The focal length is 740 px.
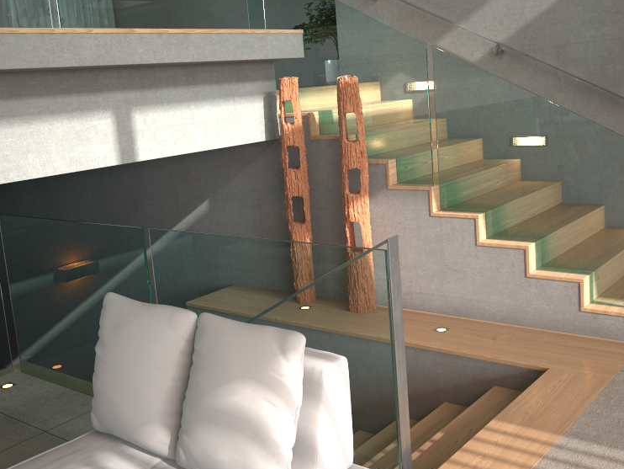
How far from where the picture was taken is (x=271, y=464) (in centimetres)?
217

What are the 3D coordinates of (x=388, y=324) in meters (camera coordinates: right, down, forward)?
(0.28, 0.33, 2.73)

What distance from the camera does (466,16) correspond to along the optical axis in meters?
5.93

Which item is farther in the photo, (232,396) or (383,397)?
(383,397)

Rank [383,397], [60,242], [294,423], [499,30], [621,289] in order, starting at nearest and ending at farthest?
[294,423]
[383,397]
[60,242]
[621,289]
[499,30]

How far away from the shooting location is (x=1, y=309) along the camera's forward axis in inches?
176

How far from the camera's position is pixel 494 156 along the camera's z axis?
461 centimetres

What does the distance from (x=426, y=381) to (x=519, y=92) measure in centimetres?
182

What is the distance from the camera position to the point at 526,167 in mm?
4502

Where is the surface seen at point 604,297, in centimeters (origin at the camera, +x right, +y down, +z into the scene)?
(171, 37, 437)

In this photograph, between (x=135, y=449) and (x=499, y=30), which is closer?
(x=135, y=449)

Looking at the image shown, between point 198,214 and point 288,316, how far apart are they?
11.3 ft

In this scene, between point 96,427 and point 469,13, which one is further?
point 469,13

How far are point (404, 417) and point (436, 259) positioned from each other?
2.03m

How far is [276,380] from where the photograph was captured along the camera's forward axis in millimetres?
2189

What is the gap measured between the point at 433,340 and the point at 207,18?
250 cm

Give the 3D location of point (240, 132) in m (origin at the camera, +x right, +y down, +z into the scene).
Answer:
(-0.50, -0.72, 5.23)

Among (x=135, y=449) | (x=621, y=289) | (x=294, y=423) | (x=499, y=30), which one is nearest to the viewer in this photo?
(x=294, y=423)

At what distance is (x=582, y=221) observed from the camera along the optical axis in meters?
4.35

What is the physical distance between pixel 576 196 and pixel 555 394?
1259 millimetres

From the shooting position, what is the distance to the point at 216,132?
5052 mm

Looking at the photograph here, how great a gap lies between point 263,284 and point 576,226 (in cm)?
220

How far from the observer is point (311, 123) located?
5350 millimetres
